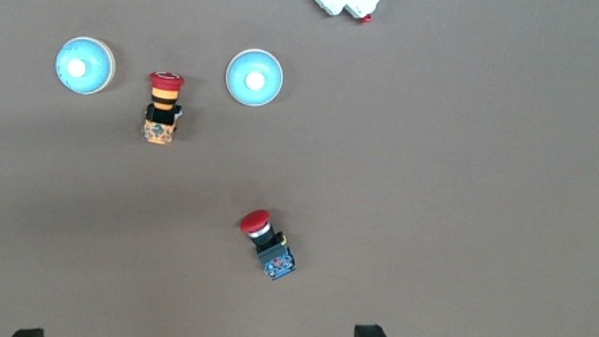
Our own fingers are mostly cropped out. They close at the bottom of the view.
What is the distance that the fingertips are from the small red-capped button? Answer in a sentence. Distance is 17.3 in.
